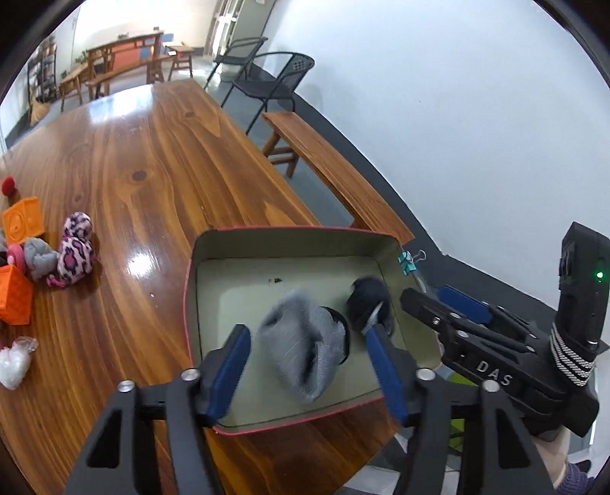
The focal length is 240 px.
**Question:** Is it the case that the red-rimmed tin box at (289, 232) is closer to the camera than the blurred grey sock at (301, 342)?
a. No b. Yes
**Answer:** a.

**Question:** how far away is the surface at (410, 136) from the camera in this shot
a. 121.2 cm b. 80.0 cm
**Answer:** a.

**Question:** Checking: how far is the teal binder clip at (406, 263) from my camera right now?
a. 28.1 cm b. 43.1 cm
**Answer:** a.

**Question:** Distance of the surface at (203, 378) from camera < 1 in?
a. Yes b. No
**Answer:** b.

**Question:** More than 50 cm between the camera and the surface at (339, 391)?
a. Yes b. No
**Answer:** b.

